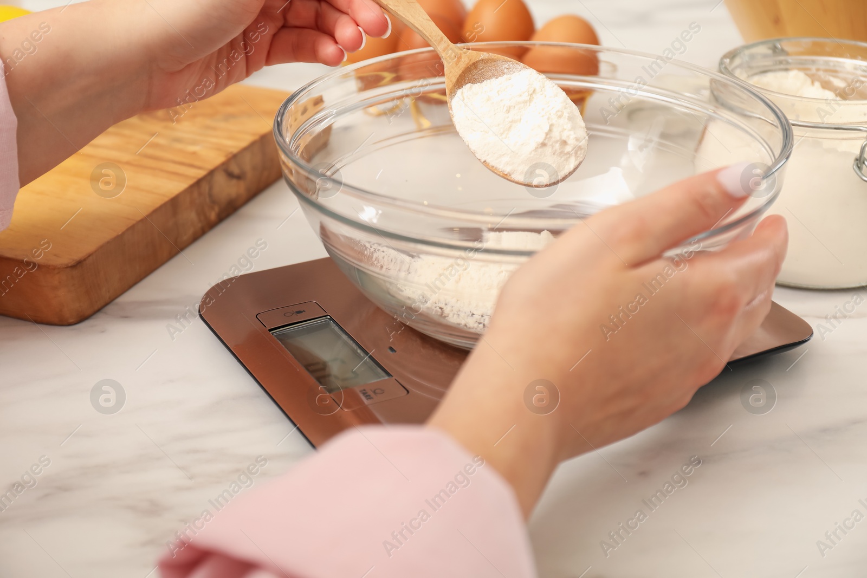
What is the true length of the digital kitchen scale, not its size in pixels? (Unit: m) Around 0.240 m long.
What depth would a depth sensor at the camera report for the digital kitchen scale? (Unit: m) The depth is 0.425 m.
